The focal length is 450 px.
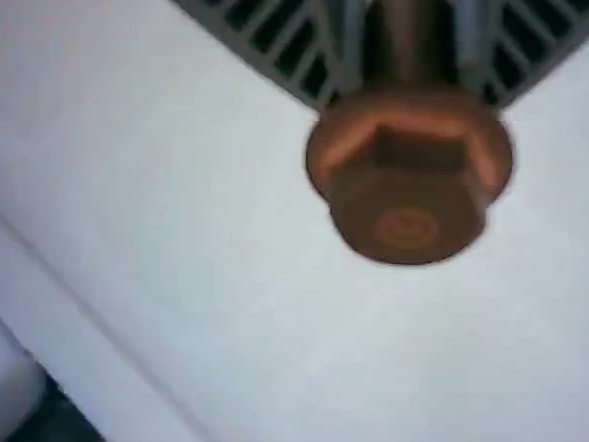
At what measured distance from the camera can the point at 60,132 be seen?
0.201 metres

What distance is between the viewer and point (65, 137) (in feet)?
0.662

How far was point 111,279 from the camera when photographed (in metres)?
0.224

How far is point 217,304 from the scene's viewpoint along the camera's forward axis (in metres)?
0.231

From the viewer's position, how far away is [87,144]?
0.666 feet

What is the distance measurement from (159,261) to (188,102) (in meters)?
0.079

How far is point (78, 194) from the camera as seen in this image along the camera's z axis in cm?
21.0

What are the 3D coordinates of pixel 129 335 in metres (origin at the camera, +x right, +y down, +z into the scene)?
(-0.085, 0.059, 0.234)

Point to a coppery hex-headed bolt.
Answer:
[409, 173]

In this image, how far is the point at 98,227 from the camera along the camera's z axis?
8.49 inches

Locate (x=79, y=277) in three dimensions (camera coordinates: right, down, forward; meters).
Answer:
(-0.106, 0.028, 0.223)

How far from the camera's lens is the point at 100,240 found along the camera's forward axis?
8.57 inches
